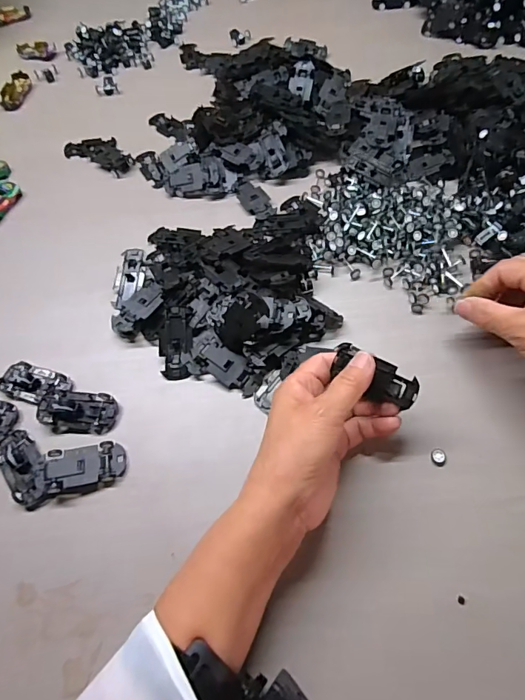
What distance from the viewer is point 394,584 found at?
310 millimetres

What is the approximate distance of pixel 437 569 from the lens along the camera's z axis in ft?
1.01

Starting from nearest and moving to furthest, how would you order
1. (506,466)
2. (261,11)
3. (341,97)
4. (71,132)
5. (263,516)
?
1. (263,516)
2. (506,466)
3. (341,97)
4. (71,132)
5. (261,11)

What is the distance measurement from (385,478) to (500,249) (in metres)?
0.25

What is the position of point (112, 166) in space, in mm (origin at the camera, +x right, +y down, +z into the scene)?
(-181, -223, 533)

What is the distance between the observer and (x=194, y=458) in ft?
1.21

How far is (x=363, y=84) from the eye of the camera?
548 millimetres

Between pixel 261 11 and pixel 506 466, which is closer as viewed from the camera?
pixel 506 466

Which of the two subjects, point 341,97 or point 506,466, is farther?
point 341,97

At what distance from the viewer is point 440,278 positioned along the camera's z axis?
41.0 centimetres

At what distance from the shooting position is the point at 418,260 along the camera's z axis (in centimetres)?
42.1

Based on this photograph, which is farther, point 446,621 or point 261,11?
point 261,11

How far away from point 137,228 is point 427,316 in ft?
1.04

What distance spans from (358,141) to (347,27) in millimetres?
292

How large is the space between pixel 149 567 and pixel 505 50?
74.3cm

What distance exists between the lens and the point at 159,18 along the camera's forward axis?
0.68 m

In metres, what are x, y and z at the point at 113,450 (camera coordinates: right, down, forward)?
(-0.121, 0.080, 0.374)

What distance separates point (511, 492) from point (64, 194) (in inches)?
21.45

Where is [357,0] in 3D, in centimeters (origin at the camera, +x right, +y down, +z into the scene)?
(15.3, -56.4, 67.5)

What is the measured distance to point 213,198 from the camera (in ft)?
1.65

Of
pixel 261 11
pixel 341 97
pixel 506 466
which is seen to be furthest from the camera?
pixel 261 11

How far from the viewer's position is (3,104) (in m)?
0.62

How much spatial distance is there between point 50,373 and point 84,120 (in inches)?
15.20
